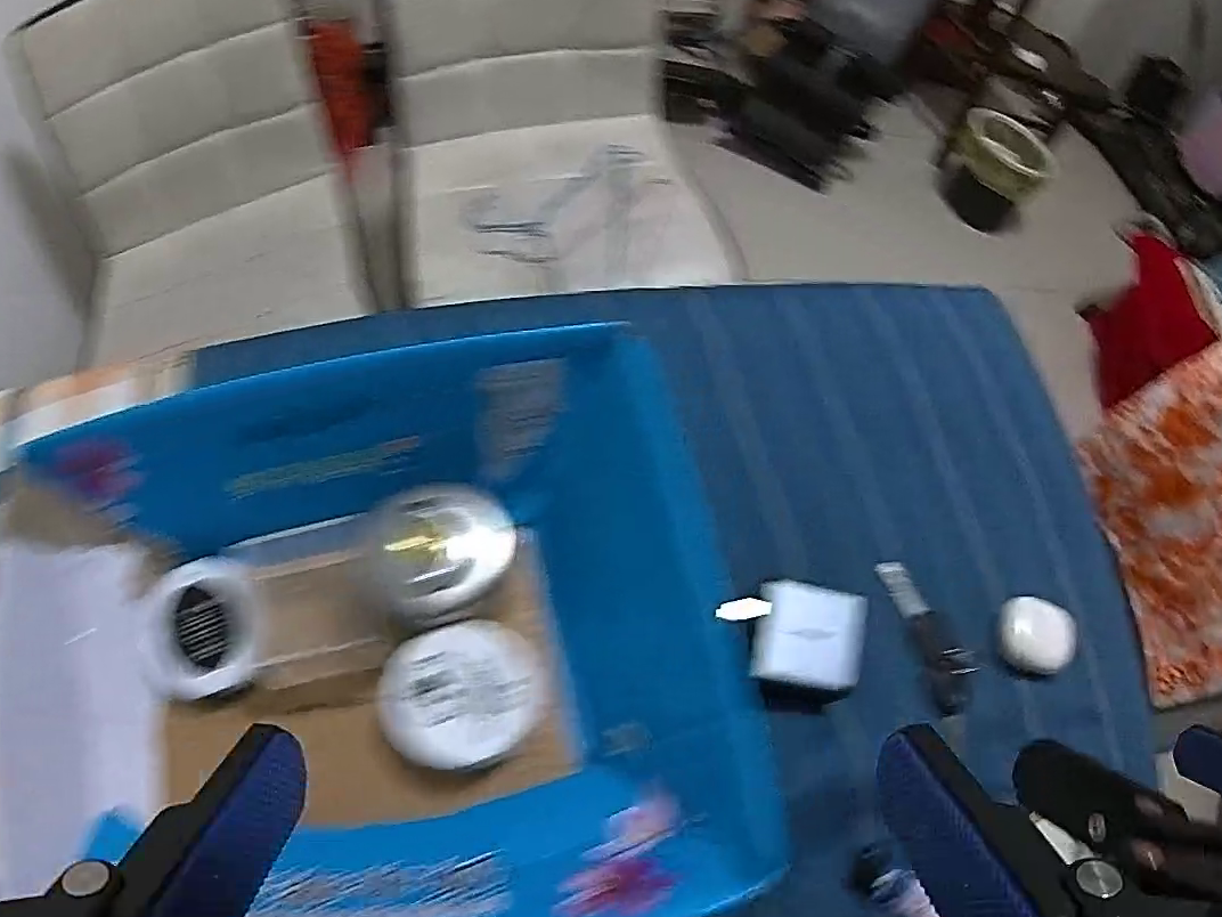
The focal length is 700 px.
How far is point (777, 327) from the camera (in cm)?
46.2
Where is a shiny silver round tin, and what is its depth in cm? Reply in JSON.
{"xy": [444, 548], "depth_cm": 32.8}
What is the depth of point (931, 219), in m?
1.56
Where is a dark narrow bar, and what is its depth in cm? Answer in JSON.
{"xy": [926, 639], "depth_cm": 38.7}
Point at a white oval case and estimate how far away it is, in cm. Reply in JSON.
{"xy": [1036, 633], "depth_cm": 37.2}
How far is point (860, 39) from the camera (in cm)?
129.9
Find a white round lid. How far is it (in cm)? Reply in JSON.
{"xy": [461, 692], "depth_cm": 32.1}
